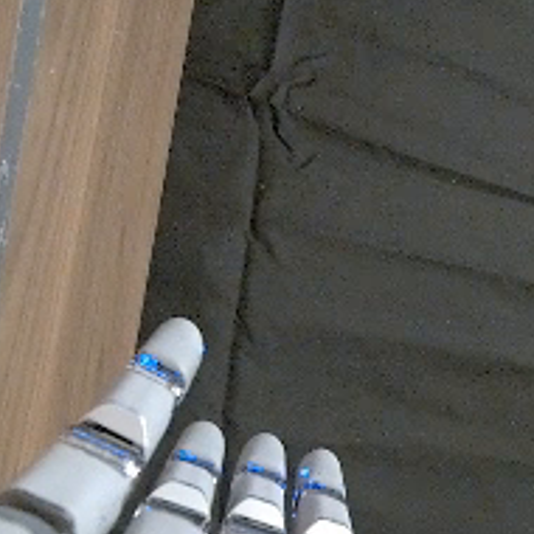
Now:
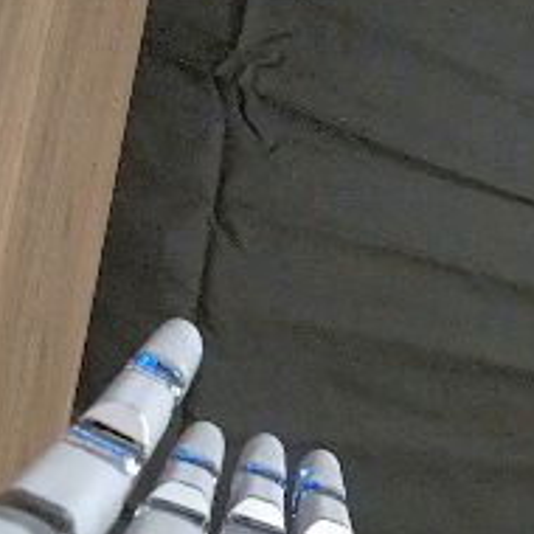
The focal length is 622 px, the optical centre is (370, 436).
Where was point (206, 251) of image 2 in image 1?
[244, 263]
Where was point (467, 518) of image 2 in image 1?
[499, 517]
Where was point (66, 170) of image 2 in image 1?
[120, 192]
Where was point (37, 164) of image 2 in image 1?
[98, 188]
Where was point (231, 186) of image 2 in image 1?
[266, 202]
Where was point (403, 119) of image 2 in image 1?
[429, 131]
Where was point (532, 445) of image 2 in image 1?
out of view
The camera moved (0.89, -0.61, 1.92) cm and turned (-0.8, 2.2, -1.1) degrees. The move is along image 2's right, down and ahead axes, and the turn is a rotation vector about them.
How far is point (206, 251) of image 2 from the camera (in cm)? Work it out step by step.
Same point in image 1: (244, 263)
Lens distortion: small, but non-square pixels can throw off triangulation
Estimated depth ≈ 58.7 cm
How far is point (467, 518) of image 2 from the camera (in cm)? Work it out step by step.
Same point in image 1: (499, 517)
Lens distortion: small, but non-square pixels can throw off triangulation
Estimated depth ≈ 69.5 cm
